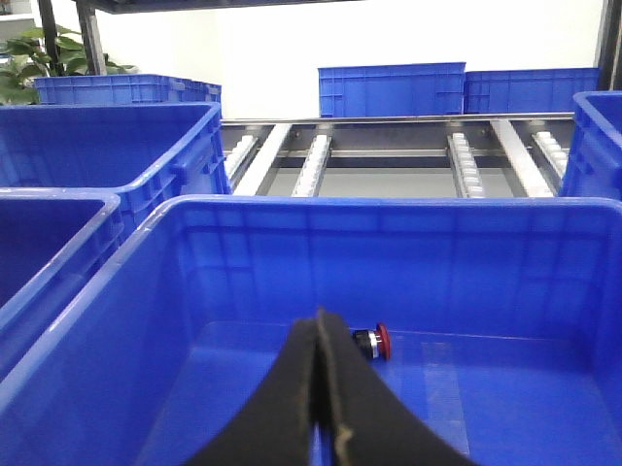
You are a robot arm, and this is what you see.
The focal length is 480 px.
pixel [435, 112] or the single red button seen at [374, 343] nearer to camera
single red button seen at [374, 343]
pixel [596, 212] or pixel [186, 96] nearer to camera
pixel [596, 212]
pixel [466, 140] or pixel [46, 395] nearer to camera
pixel [46, 395]
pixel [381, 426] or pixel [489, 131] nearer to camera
pixel [381, 426]
